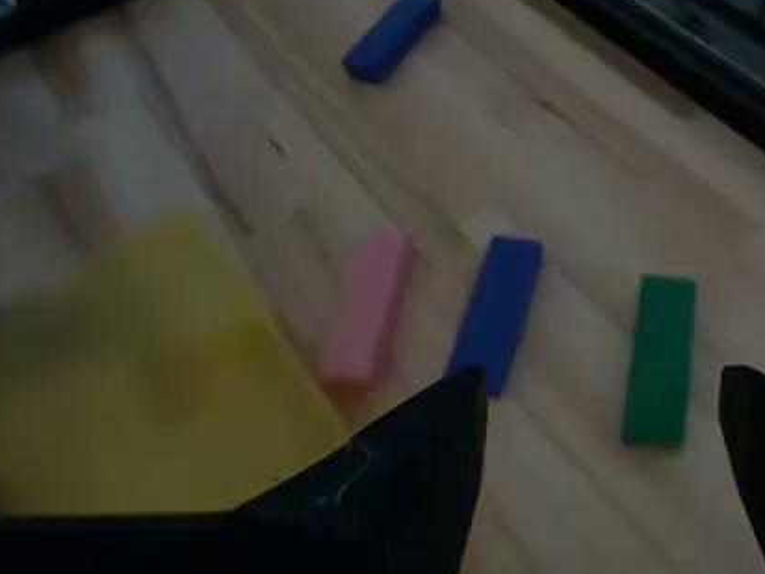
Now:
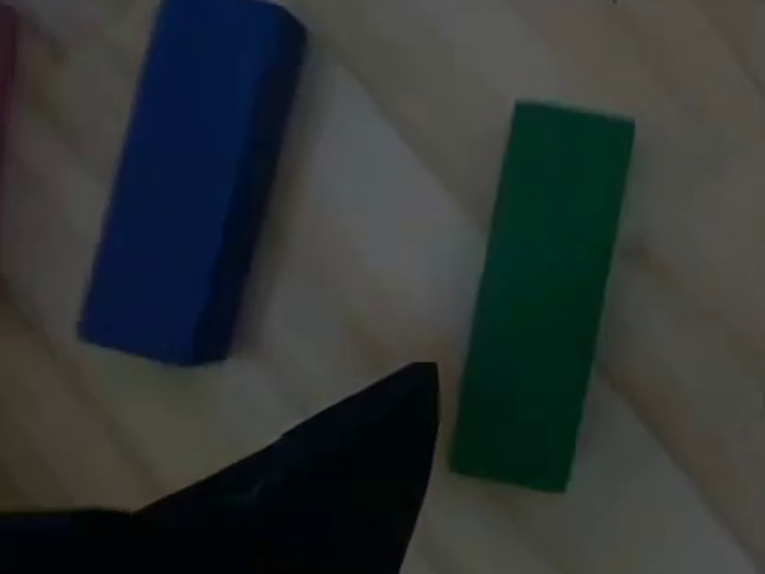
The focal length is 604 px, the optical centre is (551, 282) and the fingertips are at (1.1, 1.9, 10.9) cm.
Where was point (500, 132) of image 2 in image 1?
[630, 290]
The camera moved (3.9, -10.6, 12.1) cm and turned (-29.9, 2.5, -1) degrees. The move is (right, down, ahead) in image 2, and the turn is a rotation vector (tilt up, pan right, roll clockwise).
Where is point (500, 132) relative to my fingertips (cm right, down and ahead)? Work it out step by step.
In image 1: (630, 290)
Lens distortion: small
Corrected for the turn = (630, 290) rotated by (29.9, -2.5, 1) degrees = (615, -52)
Disparity in y = -52 - 132 = -184 px
Pixels from centre = -52 - 282 = -334 px
Depth = (focal length * move down - pixels from centre * move ahead) / disparity = (604 * (-10.6) - (-334) * 12.1) / (-184) = (-6402.4 - (-4041.4)) / (-184) = -2361 / (-184) = 12.8 cm
Right of the camera = (x - centre x) * depth / focal length = (500 - 551) * 12.8 / 604 = -1.1 cm
Down from the camera = (y - centre y) * depth / focal length = (132 - 282) * 12.8 / 604 = -3.2 cm
From the fingertips = (right, down, depth) - fingertips = (-1.1, -3.2, 12.8) - (1.1, 1.9, 10.9) = (-2.2, -5.1, 1.9) cm
Between the fingers? no
